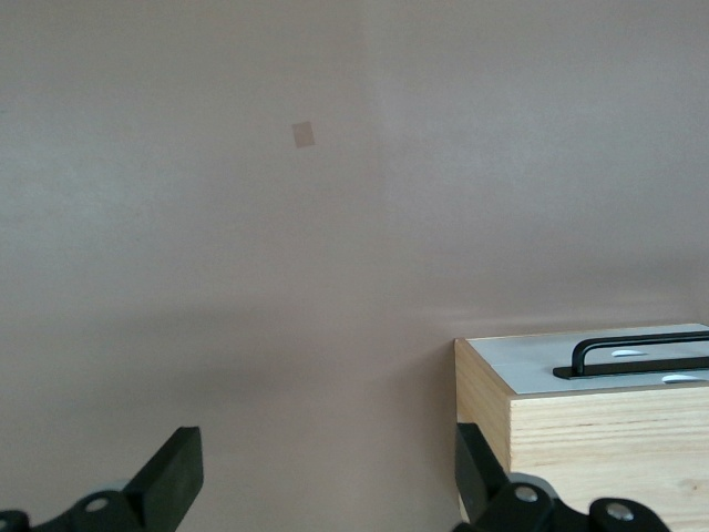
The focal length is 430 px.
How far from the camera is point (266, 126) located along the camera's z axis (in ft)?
1.770

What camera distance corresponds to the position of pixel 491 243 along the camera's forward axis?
1.851ft

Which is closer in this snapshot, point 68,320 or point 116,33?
point 116,33

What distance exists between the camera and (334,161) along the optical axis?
0.547 m

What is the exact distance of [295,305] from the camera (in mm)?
569

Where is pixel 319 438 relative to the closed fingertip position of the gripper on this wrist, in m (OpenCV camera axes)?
(-0.043, 0.170, 0.429)

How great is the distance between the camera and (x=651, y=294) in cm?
57.8

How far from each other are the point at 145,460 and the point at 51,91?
0.497 metres

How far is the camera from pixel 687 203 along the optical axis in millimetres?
563

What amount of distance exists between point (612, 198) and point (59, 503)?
861 mm

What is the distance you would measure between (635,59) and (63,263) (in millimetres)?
779

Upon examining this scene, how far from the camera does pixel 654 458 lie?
38.2 cm

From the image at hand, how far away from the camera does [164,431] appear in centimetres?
58.7

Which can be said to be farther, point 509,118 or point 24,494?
point 24,494

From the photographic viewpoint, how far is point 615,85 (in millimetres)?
542

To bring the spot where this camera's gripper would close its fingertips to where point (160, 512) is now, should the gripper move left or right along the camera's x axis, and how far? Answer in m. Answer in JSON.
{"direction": "left", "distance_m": 0.045}

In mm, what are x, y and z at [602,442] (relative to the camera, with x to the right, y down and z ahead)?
(218, 153, 379)

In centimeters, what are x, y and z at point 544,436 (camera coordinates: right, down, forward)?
(16.6, 14.7, 37.8)

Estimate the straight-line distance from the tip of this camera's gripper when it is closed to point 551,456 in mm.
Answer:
302

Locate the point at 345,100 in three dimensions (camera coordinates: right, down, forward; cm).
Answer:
(-1.6, -21.4, 53.8)

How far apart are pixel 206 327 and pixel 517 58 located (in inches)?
20.85

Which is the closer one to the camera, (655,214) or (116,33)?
(116,33)

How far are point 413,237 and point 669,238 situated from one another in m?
0.344

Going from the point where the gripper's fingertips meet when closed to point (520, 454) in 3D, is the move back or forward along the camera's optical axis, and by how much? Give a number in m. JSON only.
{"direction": "forward", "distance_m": 0.216}

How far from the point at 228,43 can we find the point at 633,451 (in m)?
0.617
